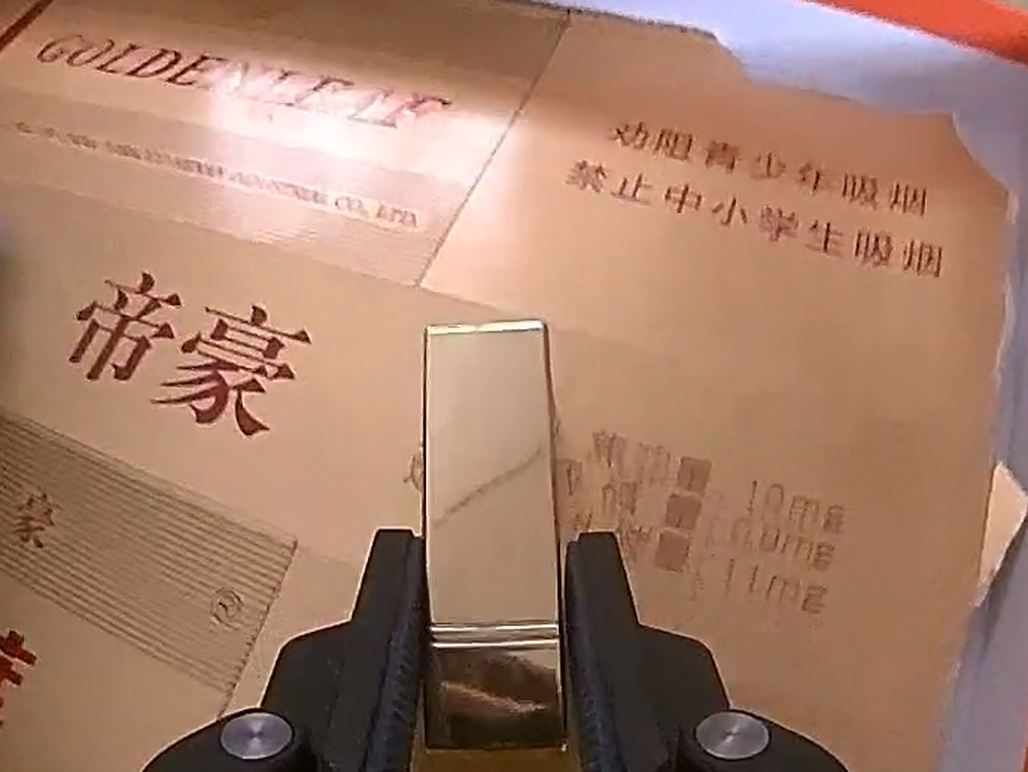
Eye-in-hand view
Report the depth value at the gold bar at (490,689). I need it in mm. Use a full sentence. Answer: The gold bar at (490,689) lies at roughly 108 mm from the camera.
How wide do my fingers need to spread to hold the gold bar at (490,689)? I need it in mm. Use a full sentence. Answer: Edge to edge, the gold bar at (490,689) spans 17 mm.
